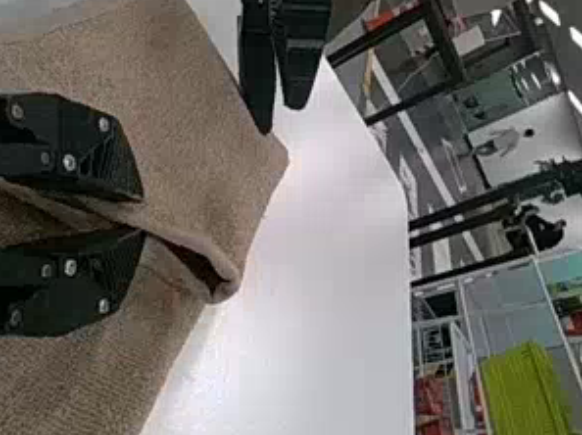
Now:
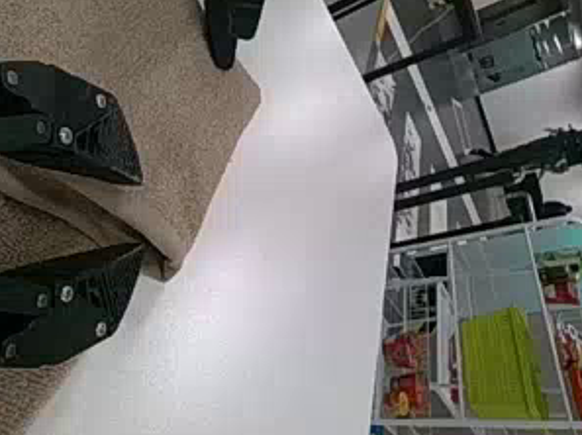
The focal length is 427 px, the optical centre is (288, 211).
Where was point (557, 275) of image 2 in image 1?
[572, 306]
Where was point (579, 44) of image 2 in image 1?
[556, 80]
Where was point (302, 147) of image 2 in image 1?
[322, 196]
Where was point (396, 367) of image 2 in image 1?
[419, 414]
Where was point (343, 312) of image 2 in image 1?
[377, 358]
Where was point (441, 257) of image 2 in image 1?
[450, 296]
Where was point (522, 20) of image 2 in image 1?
[500, 62]
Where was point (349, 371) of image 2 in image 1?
[389, 420]
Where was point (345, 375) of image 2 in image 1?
[386, 424]
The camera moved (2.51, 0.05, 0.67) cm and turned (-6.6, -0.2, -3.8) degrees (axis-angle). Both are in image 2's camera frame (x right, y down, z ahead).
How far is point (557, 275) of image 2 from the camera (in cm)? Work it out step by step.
In image 1: (572, 306)
Lens distortion: small
Corrected for the turn = (572, 306) rotated by (6.6, 0.2, 3.8) degrees = (563, 274)
Shift in x = 563 - 557 = 6 px, too small to triangulate
Depth by eye ≈ 150.4 cm
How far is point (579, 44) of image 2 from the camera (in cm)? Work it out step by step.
In image 1: (556, 80)
Lens distortion: small
Corrected for the turn = (556, 80) rotated by (6.6, 0.2, 3.8) degrees = (579, 43)
Shift in y = 43 - 44 = -1 px, too small to triangulate
Depth by eye ≈ 739.0 cm
